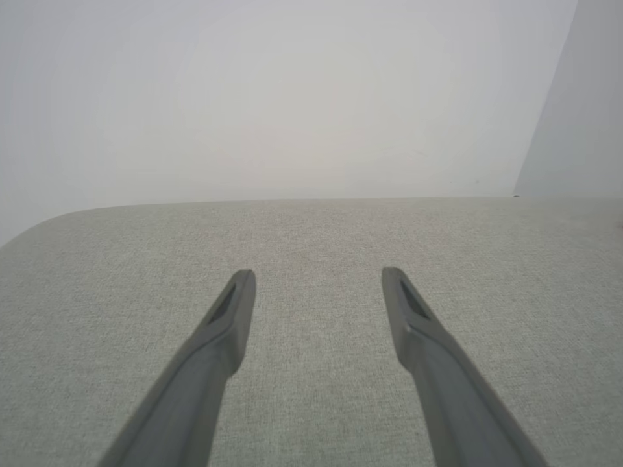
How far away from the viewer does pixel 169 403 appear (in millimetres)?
61

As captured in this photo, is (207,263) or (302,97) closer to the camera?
(207,263)

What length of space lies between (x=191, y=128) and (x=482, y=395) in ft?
2.20

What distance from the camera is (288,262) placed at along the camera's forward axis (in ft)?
1.07

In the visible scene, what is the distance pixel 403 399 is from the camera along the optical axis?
0.667 feet

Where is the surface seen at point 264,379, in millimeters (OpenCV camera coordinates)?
(-32, 101, 215)

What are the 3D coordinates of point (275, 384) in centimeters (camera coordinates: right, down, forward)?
(-2.4, 10.3, 21.2)

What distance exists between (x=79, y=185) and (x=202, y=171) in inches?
9.87

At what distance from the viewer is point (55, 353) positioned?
0.24 m

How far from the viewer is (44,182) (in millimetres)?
648

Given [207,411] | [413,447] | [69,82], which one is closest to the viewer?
[207,411]

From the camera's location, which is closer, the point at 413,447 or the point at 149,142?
the point at 413,447

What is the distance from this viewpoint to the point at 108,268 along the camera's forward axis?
328mm

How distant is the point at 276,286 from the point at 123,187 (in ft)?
1.76

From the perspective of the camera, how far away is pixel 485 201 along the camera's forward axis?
47.8 centimetres

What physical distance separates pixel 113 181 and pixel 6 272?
1.177 feet

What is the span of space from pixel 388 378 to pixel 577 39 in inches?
31.12

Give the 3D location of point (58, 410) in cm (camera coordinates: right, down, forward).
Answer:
(-16.4, 11.5, 19.8)

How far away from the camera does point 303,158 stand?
26.59 inches

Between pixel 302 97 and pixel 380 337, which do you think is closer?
pixel 380 337

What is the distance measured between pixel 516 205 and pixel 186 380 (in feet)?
1.71

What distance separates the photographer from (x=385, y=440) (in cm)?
18.3

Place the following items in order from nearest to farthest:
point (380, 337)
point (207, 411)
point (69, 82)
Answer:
point (207, 411) < point (380, 337) < point (69, 82)
